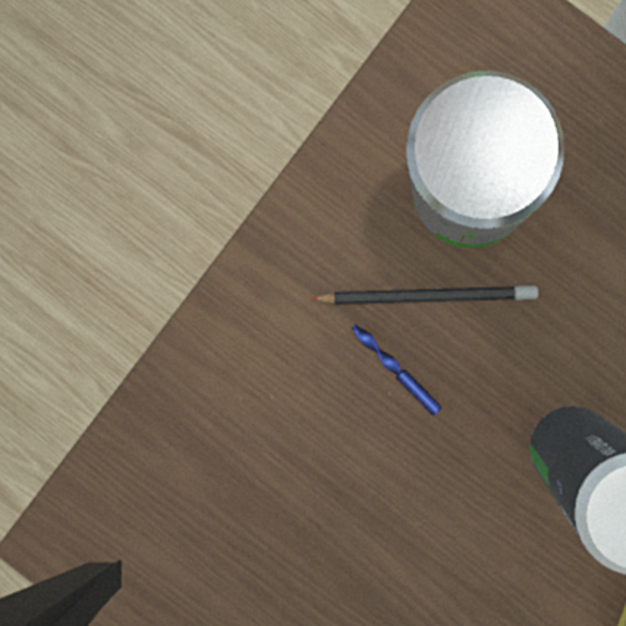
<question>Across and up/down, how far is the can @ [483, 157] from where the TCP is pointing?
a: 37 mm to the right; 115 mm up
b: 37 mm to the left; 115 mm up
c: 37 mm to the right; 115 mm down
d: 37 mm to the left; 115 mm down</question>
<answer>a</answer>
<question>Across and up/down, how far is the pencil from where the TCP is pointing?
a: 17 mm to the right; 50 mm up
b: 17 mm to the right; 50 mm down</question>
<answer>a</answer>
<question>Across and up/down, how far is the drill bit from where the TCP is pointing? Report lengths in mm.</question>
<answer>3 mm to the left; 1 mm up</answer>
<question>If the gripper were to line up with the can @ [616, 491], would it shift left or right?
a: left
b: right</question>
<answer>b</answer>
